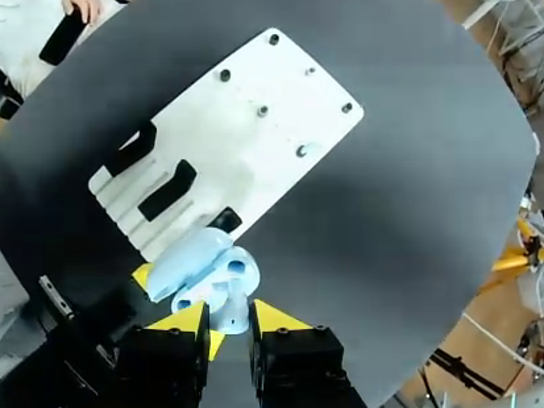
How far is the spot at (229, 299) from where the picture was taken, in cm?
Close to 12.0 centimetres.

In terms of depth, which comes first from the camera: the spot at pixel (38, 111) or the spot at pixel (162, 346)?
The spot at pixel (162, 346) sits closer.

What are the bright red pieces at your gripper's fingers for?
The bright pieces at my gripper's fingers are yellow, not red, and I can't tell from the photo what they're for.

From this vantage point, how far off is the spot at pixel (106, 245), in cm?
26.9 centimetres.

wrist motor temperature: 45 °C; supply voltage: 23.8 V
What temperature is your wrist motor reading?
My wrist motor is reading 45 °C.

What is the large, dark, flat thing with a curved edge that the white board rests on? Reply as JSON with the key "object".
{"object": "table"}

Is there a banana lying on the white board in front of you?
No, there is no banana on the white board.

camera to the spot at pixel (140, 263) distance pls
Report lengths in cm.
The depth is 27.4 centimetres.

